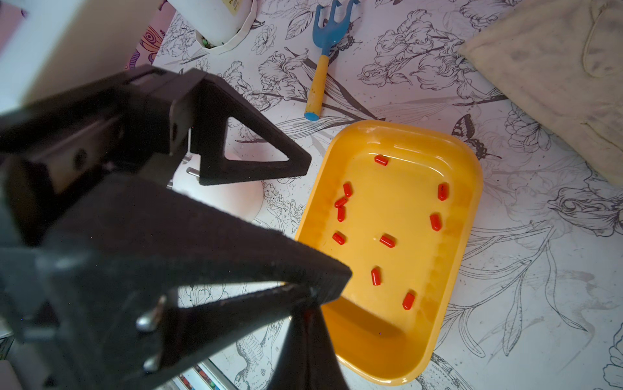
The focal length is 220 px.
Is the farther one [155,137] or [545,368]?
[545,368]

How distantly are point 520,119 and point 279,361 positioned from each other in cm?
35.7

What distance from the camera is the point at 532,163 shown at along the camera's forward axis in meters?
0.252

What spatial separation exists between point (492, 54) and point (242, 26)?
1.455 feet

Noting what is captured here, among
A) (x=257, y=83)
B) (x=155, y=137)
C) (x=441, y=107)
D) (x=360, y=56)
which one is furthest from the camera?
(x=257, y=83)

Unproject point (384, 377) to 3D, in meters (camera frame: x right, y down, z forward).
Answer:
(0.074, 0.164, 0.206)

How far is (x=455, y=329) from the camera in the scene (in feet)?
0.811

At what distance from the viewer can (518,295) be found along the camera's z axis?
234 mm

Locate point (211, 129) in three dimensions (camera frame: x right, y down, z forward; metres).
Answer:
(-0.058, -0.035, 0.134)

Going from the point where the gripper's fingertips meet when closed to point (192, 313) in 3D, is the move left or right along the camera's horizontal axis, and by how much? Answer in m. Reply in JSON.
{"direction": "left", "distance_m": 0.040}

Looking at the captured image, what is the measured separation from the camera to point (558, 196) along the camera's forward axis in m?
0.238

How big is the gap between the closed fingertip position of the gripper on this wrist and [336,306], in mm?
219

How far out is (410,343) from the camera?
239 millimetres

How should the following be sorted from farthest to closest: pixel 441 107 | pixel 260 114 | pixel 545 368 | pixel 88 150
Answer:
pixel 441 107 → pixel 545 368 → pixel 260 114 → pixel 88 150

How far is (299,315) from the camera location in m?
0.084

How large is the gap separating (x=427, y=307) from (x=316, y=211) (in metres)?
0.161

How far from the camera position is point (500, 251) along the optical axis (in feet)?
0.809

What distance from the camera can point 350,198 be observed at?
31.8 cm

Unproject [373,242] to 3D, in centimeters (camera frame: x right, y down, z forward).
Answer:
(9.1, 6.5, 29.4)

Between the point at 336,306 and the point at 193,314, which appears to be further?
the point at 336,306

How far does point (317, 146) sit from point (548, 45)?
1.005ft

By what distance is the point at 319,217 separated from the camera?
30.3cm

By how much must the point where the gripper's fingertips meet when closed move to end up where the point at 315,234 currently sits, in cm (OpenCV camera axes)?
(1.4, 0.6, 21.1)

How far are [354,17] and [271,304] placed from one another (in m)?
0.452

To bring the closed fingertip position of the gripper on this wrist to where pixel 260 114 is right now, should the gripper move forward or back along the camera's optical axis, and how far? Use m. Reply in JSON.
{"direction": "forward", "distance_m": 0.040}

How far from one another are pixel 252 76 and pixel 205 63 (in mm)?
153

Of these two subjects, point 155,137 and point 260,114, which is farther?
point 260,114
